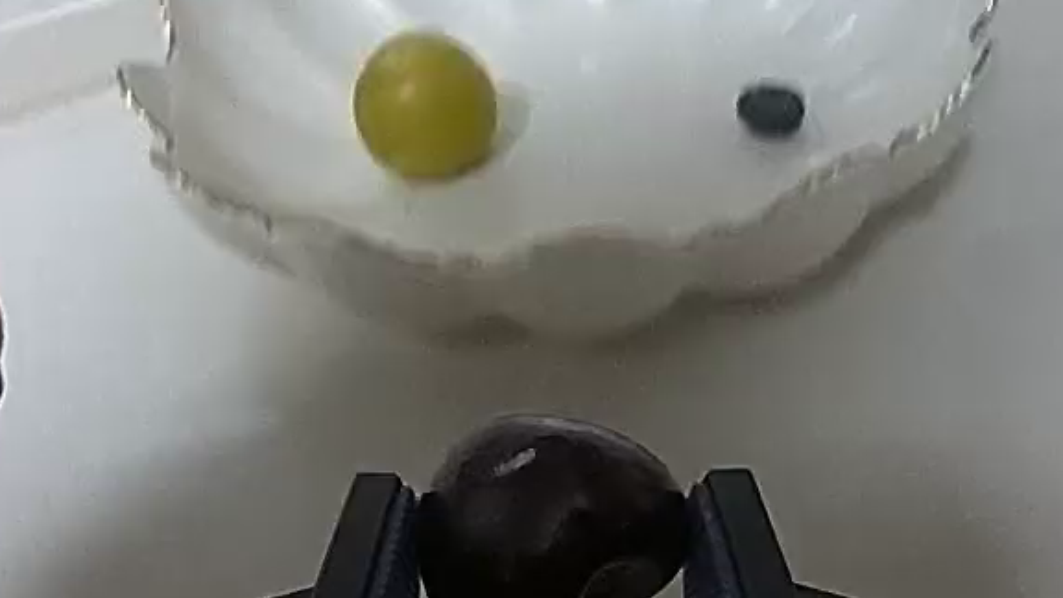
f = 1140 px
Q: Which object has the smaller footprint in reality, the dark wrinkled fruit near (549, 523) or the small yellow fruit near (425, 106)?
A: the dark wrinkled fruit
Q: To drag the dark wrinkled fruit near (549, 523) across to the small yellow fruit near (425, 106), does it go up or down in the image?
A: up
Q: i need to know: does the dark wrinkled fruit near (549, 523) go farther from the camera or closer to the camera when it's moved to the small yellow fruit near (425, 106)?
A: farther
